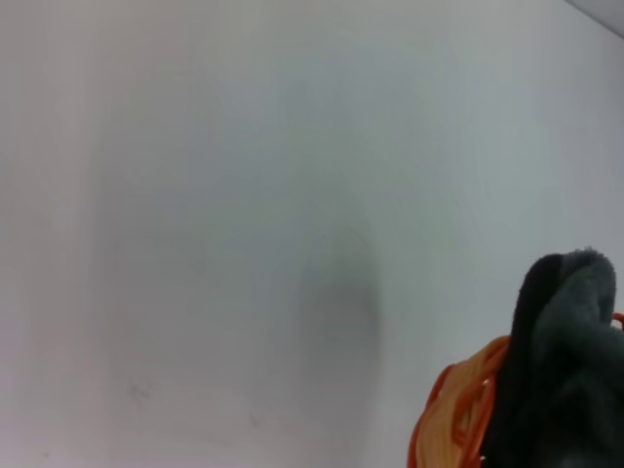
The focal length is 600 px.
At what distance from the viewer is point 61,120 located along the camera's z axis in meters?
0.224

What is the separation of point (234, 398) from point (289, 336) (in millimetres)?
38

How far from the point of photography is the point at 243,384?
26.0 centimetres

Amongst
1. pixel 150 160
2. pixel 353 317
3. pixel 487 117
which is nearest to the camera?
pixel 150 160

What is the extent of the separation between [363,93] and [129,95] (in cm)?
12.9

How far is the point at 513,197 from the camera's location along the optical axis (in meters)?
0.394

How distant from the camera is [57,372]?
0.216 meters

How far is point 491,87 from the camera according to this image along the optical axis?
15.33 inches

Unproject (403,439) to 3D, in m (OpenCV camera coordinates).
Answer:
(0.048, 0.105, 0.317)

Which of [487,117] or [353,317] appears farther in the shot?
[487,117]

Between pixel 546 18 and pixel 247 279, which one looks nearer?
pixel 247 279

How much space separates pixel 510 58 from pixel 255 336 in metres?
0.268

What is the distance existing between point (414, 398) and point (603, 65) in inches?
12.82

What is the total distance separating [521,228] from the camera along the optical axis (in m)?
0.396

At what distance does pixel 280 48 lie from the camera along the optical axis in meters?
0.288

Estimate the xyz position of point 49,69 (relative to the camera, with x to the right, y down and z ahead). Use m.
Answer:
(-0.097, -0.063, 0.222)

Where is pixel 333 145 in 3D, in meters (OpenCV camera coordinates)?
(0.011, -0.048, 0.303)

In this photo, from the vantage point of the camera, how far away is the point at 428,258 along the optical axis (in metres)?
0.340

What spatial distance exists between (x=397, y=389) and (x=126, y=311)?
0.154 m

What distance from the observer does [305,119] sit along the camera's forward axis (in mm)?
293

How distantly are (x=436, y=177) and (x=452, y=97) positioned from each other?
2.14 inches

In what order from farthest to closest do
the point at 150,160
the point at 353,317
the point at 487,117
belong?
the point at 487,117 → the point at 353,317 → the point at 150,160

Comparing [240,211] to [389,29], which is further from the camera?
[389,29]
